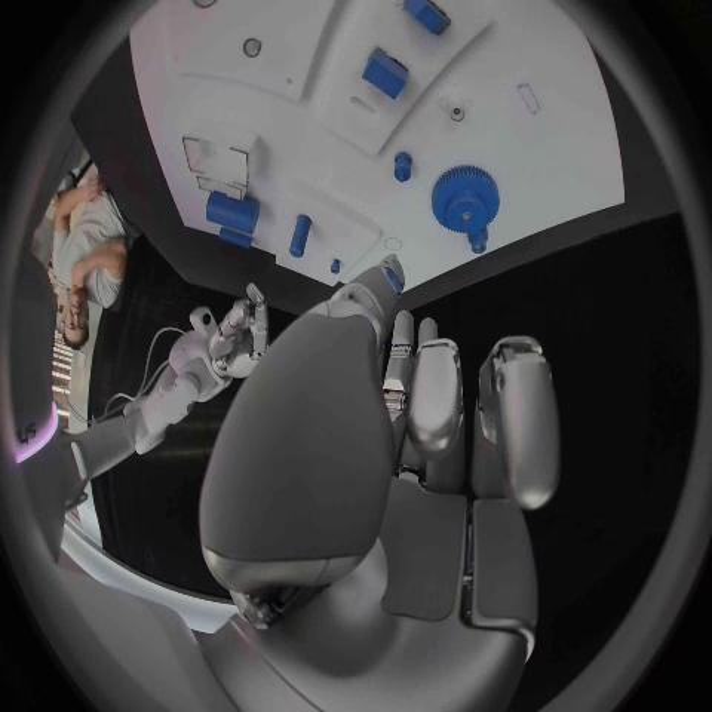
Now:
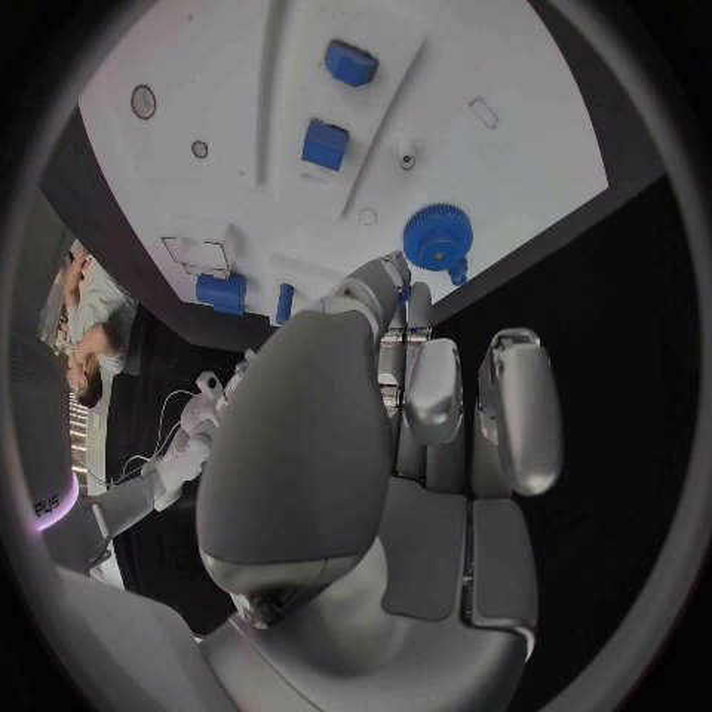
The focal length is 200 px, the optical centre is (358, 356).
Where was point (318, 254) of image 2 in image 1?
[344, 189]
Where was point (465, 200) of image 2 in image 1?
[497, 171]
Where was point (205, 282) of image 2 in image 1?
[217, 200]
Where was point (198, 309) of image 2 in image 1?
[200, 237]
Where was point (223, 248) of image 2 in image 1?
[247, 159]
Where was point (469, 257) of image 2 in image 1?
[490, 229]
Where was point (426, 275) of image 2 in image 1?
[449, 236]
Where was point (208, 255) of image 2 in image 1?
[227, 168]
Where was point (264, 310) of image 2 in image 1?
[273, 246]
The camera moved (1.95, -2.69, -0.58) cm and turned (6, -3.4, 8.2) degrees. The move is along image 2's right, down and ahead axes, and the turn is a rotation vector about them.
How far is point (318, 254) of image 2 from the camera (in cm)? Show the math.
Same point in image 1: (344, 189)
Lens distortion: too large to triangulate
Depth: about 18.5 cm
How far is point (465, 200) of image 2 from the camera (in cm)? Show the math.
Same point in image 1: (497, 171)
Lens distortion: too large to triangulate
Depth: about 11.9 cm
